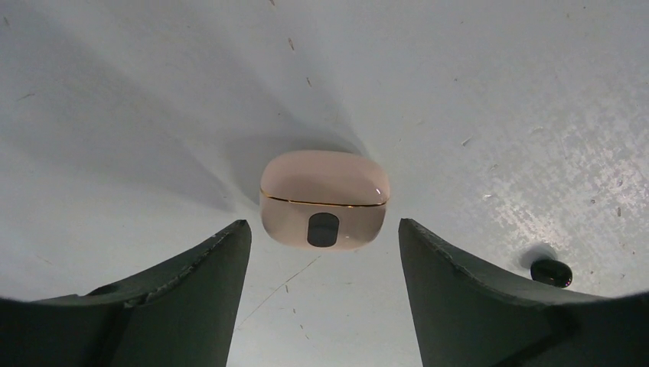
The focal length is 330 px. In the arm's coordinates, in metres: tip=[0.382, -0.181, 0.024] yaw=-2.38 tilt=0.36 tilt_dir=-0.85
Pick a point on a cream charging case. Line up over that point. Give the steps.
Cream charging case: at (325, 187)
Going straight down, the gripper lands at: (323, 226)
Offset right in the picture ≈ 0.001 m
Offset up in the picture ≈ 0.026 m
Picture right, in the arm's axes = (cos(yaw), sin(yaw)) = (cos(-2.38), sin(-2.38)) = (-0.724, -0.690)
Picture up, in the arm's axes = (-sin(yaw), cos(yaw)) = (0.690, -0.724)
Move = offset right * picture right + offset up * picture up = 0.001 * (-0.724, -0.690) + 0.026 * (0.690, -0.724) = (0.017, -0.020) m
New position = tip + move = (0.382, -0.181) + (0.017, -0.020) = (0.399, -0.201) m
Distance to move = sqrt(0.017^2 + (-0.020)^2) = 0.026 m
Lined up before moving (within 0.02 m)? 0.026 >= 0.02, so no
